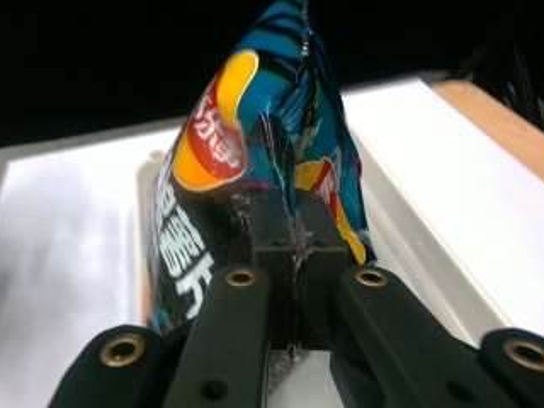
- Please estimate how far the point at (29,334) lies from the point at (451,327). (in centimetres) Round it. Number only.
= 29
- What depth would a depth sensor at the camera report for the point at (451,327) (centimetres)? Round it. Number only.
= 24
- The point at (29,334) — depth (centimetres)? Round it. Number only.
= 25
- Of the two, the point at (262,230) and the point at (90,99), which is closest to the camera?
= point at (262,230)
- Depth estimate for the point at (72,345), please. (in centimetres) Round it. Number only.
= 25
